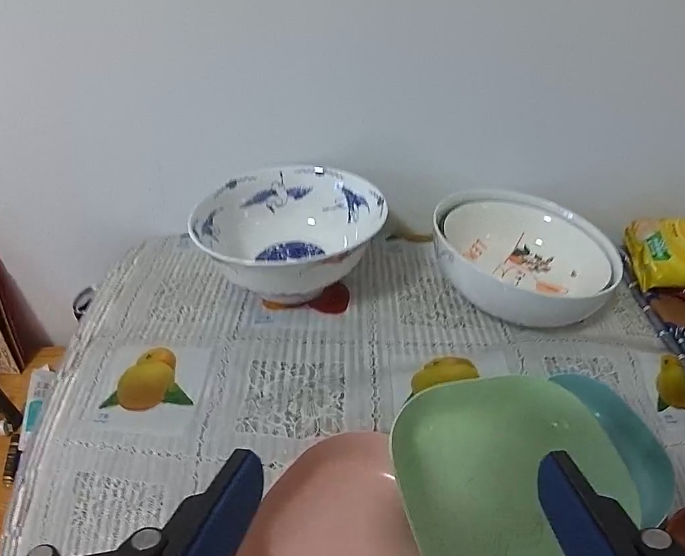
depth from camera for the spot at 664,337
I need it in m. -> about 0.341 m
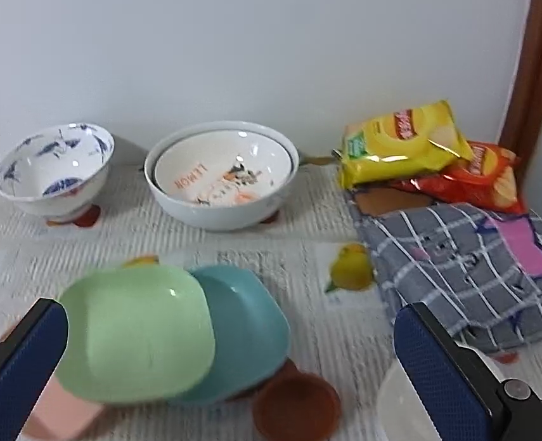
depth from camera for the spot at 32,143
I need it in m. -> about 0.501 m
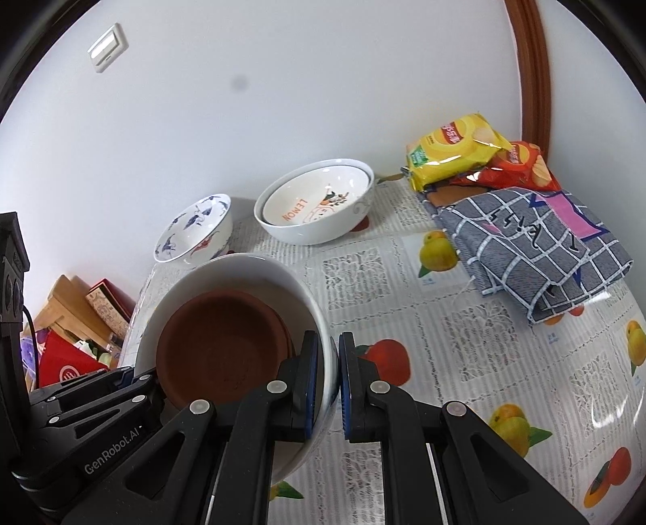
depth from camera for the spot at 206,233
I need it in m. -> about 0.470 m
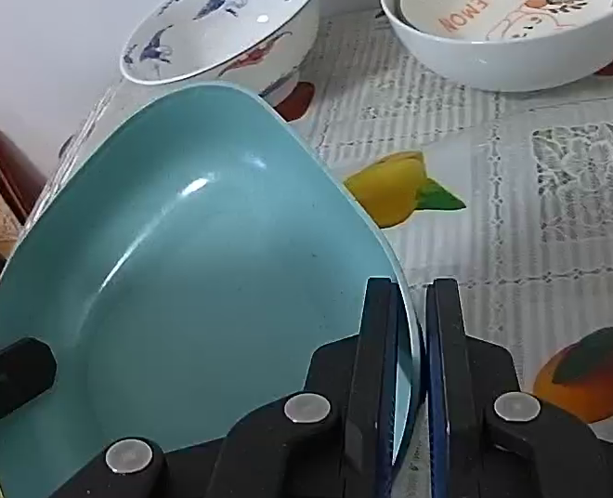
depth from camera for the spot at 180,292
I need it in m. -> about 0.179 m
